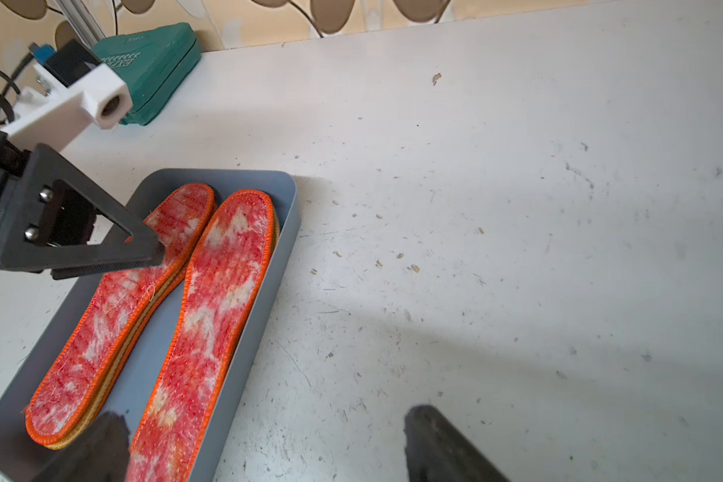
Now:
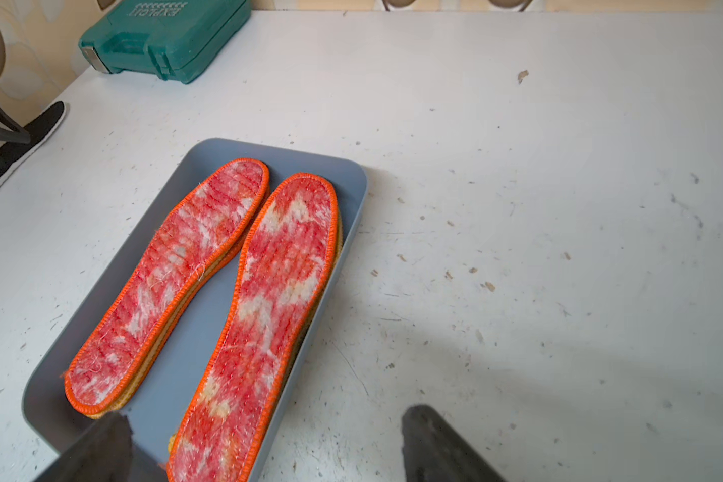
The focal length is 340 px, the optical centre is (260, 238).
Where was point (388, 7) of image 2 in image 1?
[321, 35]
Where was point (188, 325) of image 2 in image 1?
[145, 346]
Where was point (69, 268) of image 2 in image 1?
[35, 309]
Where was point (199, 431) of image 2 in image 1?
[148, 442]
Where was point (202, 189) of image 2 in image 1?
[153, 216]
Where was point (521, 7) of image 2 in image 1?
[435, 20]
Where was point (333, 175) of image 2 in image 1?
[270, 187]
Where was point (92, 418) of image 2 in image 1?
[51, 448]
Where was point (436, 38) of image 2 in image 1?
[362, 56]
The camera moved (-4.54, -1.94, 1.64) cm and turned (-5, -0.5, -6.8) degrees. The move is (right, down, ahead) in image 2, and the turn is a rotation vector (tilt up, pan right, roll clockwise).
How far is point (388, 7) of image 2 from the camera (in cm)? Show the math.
Same point in image 1: (321, 35)
Lens distortion: small, but non-square pixels can throw off triangulation
Estimated depth: about 48.3 cm
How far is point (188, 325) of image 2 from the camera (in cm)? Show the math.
Same point in image 1: (145, 346)
Lens distortion: small
Corrected for the turn = (145, 346) rotated by (5, 0.5, 6.8) degrees = (141, 300)
Shift in x = 141 - 188 = -47 px
Pixels from centre = 141 - 260 = -119 px
Depth = (focal length * move right - pixels from centre * move ahead) / shift = (340 * (-4.54) - (-119) * 1.64) / (-47) = (-1543.6 - (-195.16)) / (-47) = -1348.44 / (-47) = 28.7 cm
